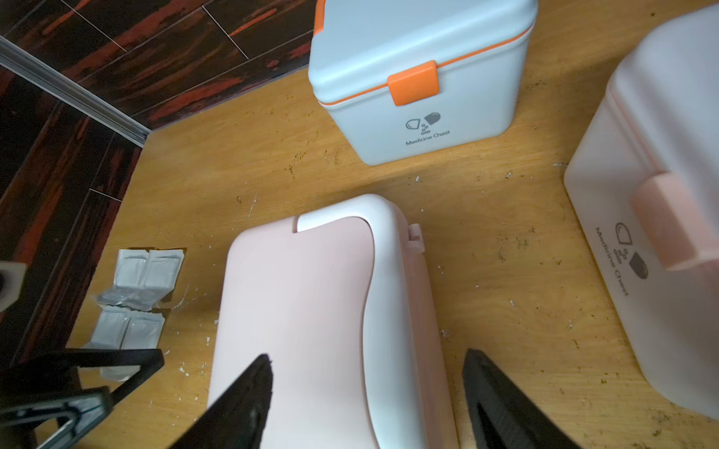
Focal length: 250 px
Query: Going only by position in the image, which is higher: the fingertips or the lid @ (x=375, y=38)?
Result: In the image, the lid @ (x=375, y=38) appears higher than the fingertips.
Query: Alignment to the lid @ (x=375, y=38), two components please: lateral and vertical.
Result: The gripper is lined up with the lid @ (x=375, y=38) once it moves 0.9 centimetres to the right and 12.7 centimetres up.
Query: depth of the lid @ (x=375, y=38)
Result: Relative to the camera, the lid @ (x=375, y=38) sits at a depth of 23.6 centimetres.
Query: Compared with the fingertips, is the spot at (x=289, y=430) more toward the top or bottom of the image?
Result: The spot at (x=289, y=430) is closer to the bottom edge than the fingertips.
